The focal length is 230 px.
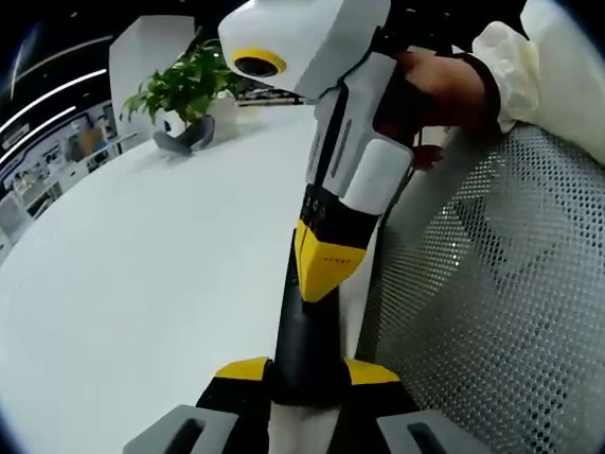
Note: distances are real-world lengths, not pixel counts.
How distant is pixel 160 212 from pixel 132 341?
0.655 ft

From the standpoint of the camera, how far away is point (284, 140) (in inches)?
20.51

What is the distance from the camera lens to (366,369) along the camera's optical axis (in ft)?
0.277

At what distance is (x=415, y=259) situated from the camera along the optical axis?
0.499ft

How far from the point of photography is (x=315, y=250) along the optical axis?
10.2 centimetres

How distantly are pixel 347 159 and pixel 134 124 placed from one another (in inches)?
122.83

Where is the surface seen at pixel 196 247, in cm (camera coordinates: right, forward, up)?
(-10.9, 21.3, -2.0)

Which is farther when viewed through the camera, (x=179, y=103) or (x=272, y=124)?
(x=272, y=124)

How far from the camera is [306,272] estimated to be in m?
0.110

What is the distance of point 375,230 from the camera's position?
22.3cm

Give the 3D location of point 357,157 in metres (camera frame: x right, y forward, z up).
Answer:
(0.020, 0.077, 0.026)

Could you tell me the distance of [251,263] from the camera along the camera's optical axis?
19.3 cm

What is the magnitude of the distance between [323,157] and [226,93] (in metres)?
0.588

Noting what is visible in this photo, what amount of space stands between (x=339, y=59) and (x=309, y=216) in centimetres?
8.0

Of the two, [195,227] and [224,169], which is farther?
[224,169]

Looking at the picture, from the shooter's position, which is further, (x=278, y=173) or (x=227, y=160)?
(x=227, y=160)

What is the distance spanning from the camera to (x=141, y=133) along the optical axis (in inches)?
80.89
